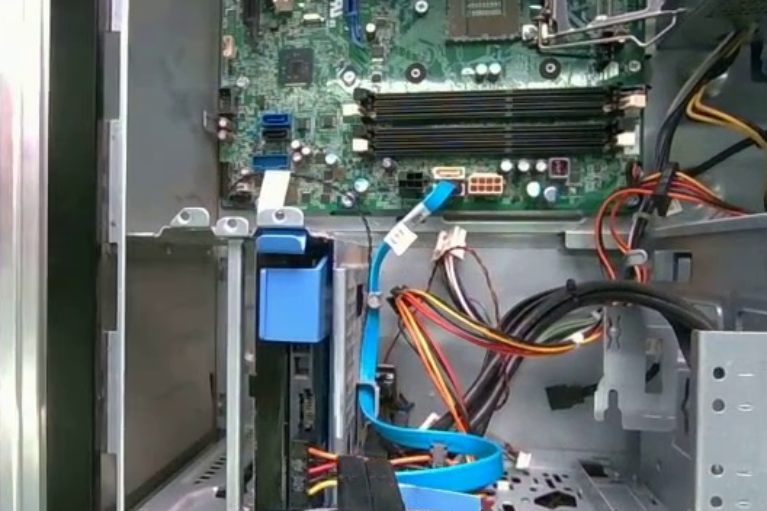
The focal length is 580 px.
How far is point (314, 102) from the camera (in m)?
0.35
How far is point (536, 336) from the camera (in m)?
0.29
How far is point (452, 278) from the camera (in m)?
0.32
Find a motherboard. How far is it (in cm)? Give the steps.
Position in the image: (403, 54)
Edges: (222, 60), (645, 60)
Size in the image = 645 − 222 = 423 px
True size ≈ 24.3 cm
Depth = focal length × true size ÷ size in the image = 580 × 24.3 ÷ 423 = 33.3 cm
